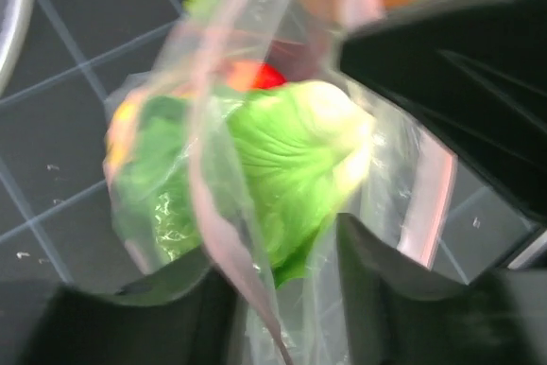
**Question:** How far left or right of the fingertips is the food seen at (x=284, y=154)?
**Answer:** 6 mm left

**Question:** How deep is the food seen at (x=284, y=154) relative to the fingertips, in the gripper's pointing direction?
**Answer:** 49 mm

